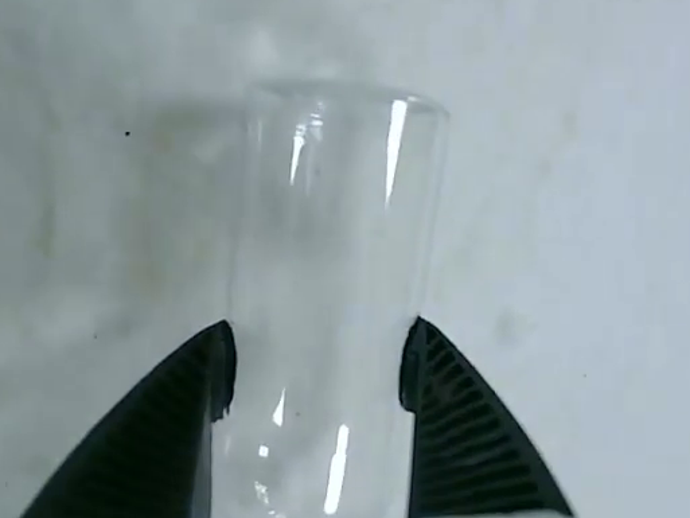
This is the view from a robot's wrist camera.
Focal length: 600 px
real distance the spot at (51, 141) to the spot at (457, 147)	8.6 centimeters
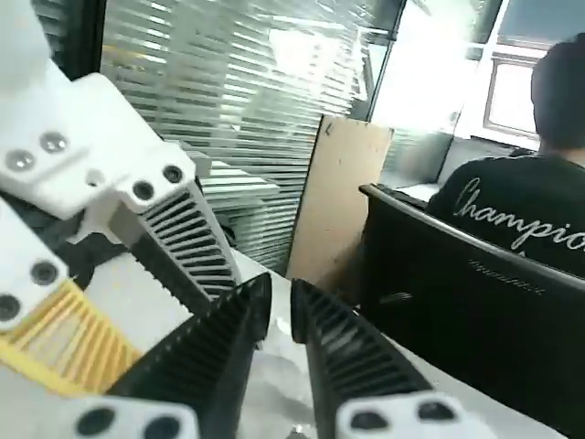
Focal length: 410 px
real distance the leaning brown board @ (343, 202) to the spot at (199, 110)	58.5 centimeters
